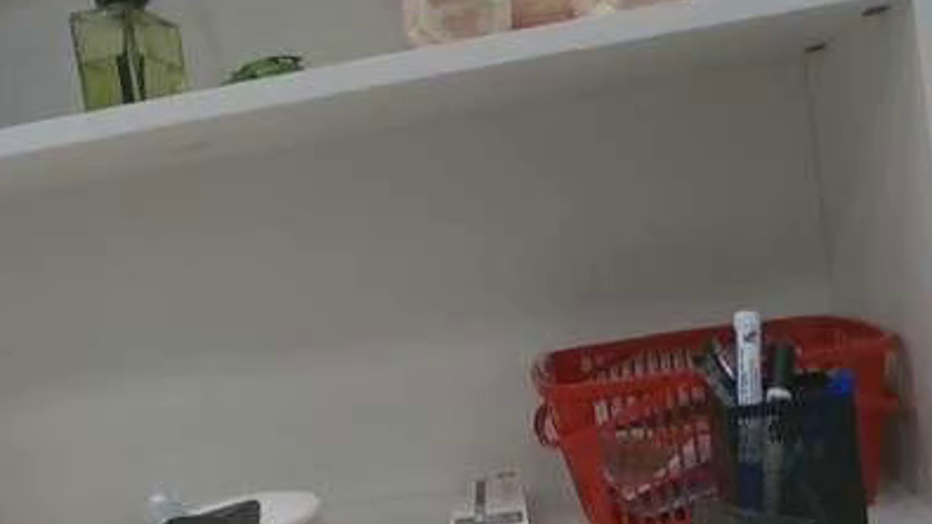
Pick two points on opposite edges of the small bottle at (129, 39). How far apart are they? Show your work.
Real size ≈ 7.7 cm
Edge pixels: (77, 47), (177, 32)
Size in pixels = √((177 - 77)² + (47 - 32)²) = 101 px
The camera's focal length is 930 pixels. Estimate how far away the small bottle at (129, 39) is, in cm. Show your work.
Distance = focal length · real size / size in pixels = 930 · 7.7 / 101 = 70.9 cm
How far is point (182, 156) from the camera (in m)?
0.752
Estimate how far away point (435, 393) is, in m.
0.823
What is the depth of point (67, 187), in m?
0.832
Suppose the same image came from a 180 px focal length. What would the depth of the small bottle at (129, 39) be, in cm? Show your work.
Distance = focal length · real size / size in pixels = 180 · 7.7 / 101 = 13.7 cm
